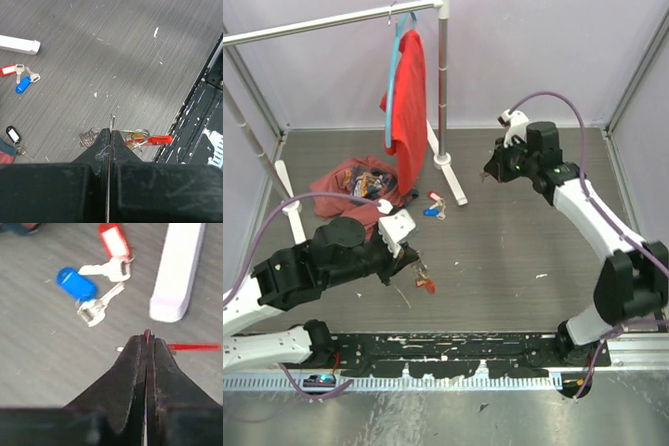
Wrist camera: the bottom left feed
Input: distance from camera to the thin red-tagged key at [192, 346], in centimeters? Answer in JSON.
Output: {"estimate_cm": 34}
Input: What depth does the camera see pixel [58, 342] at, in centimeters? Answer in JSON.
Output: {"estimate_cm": 39}
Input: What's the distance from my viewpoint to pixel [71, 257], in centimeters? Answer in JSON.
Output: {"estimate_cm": 39}
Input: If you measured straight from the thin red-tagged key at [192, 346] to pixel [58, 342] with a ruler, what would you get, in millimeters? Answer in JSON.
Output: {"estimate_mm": 133}
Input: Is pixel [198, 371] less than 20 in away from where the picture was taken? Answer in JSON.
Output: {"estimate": true}
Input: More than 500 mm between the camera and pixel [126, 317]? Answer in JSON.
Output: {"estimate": false}
